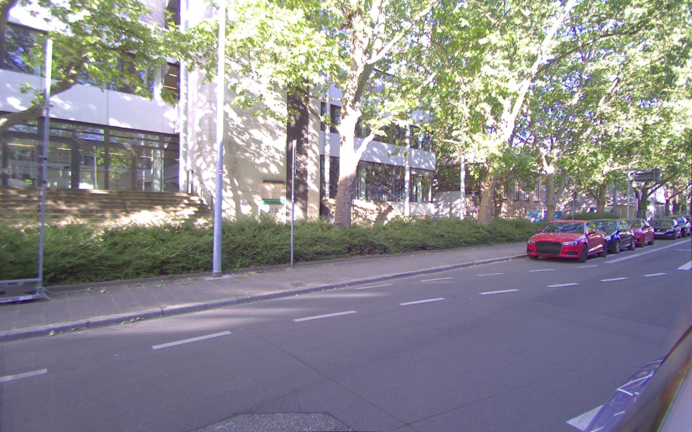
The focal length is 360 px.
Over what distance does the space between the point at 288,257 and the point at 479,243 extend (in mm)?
9609

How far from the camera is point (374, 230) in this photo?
13.6 metres

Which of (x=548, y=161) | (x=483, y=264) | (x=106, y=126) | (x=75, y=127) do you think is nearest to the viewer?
(x=483, y=264)

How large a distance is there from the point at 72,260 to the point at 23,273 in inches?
27.0

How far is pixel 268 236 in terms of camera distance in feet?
31.9

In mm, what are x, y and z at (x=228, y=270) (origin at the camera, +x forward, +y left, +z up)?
(8324, 2632, -1310)

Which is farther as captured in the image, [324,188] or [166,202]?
[324,188]

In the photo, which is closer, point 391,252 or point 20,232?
point 20,232

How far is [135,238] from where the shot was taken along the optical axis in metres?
7.80

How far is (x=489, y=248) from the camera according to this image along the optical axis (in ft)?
49.1

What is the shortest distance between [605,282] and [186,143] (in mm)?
16096

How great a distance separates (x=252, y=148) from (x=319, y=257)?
9143 millimetres

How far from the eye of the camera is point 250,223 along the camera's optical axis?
1027cm

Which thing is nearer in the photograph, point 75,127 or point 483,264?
point 483,264

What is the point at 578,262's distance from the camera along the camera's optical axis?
11565 mm

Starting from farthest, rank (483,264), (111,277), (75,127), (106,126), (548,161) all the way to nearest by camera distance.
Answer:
(548,161)
(75,127)
(106,126)
(483,264)
(111,277)

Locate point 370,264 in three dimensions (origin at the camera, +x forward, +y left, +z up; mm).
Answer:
(10138, -827, -1424)

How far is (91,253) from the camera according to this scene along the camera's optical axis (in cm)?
692

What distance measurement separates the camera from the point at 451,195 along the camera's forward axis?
1721 inches

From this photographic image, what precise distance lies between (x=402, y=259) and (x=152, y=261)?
6919mm

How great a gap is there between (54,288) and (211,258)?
2838mm

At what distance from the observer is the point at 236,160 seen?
16787 mm

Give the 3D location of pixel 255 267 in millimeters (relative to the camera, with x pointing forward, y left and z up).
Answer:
(8768, 2110, -1315)
